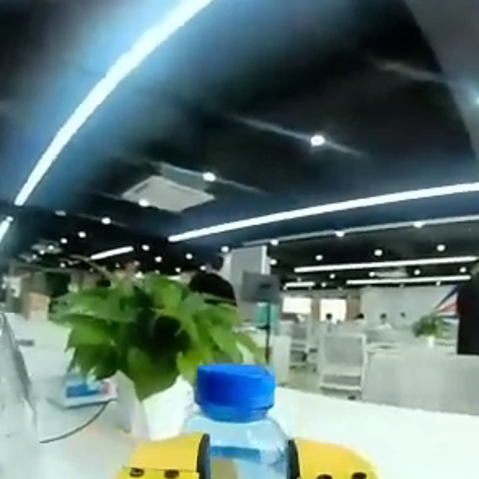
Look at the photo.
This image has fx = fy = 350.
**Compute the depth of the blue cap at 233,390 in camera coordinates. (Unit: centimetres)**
15.0

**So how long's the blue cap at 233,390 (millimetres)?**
37

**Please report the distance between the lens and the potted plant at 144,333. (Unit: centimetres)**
54.7

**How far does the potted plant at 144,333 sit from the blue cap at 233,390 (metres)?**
0.434

